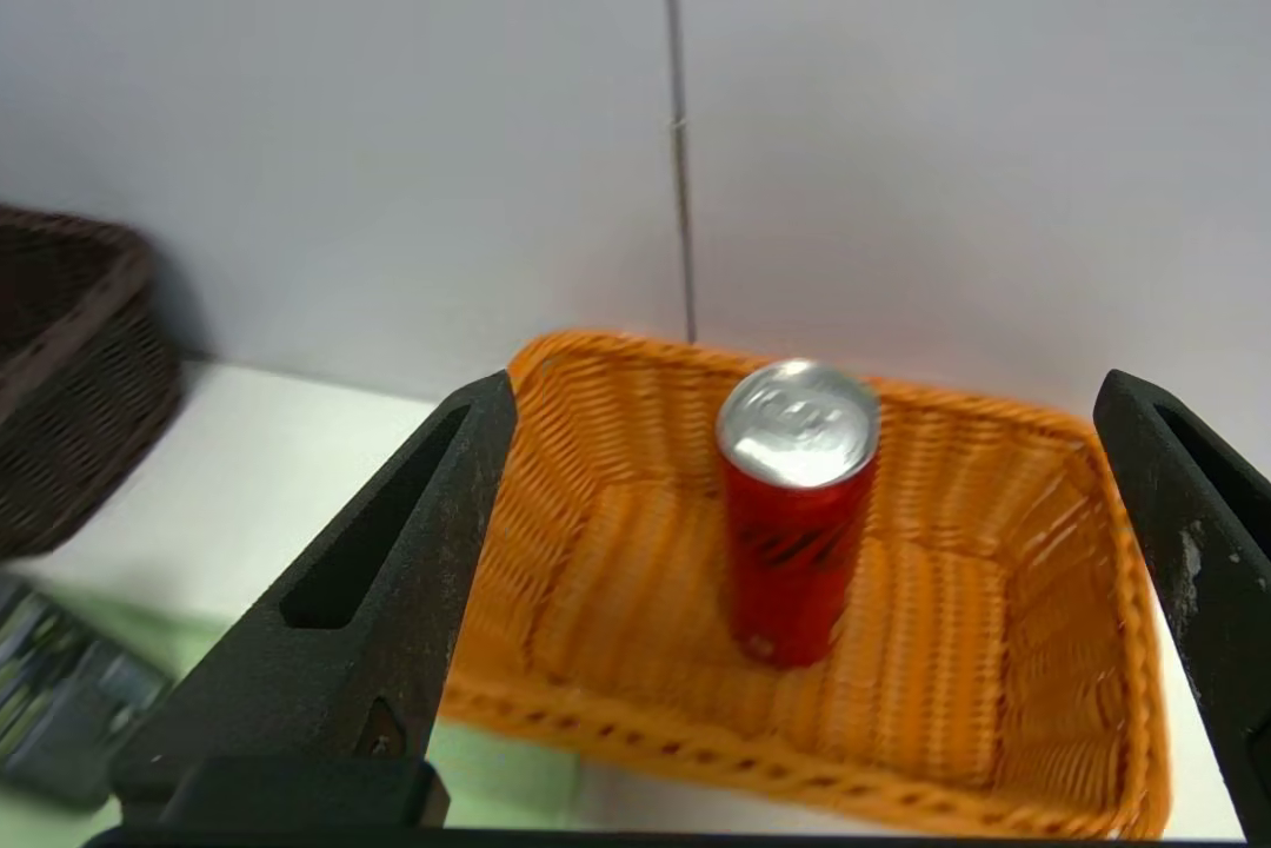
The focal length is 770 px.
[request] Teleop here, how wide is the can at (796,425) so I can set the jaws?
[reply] About 49 mm.
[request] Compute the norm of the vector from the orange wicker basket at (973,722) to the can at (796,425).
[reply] About 179 mm.
